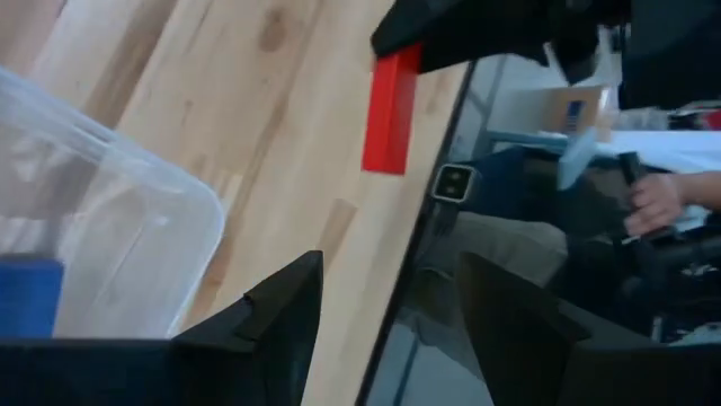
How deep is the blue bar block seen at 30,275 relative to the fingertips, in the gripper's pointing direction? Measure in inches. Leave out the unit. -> 2.5
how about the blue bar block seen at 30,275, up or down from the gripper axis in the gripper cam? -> down
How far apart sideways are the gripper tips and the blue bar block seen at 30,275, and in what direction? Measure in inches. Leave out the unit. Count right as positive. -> -7.1
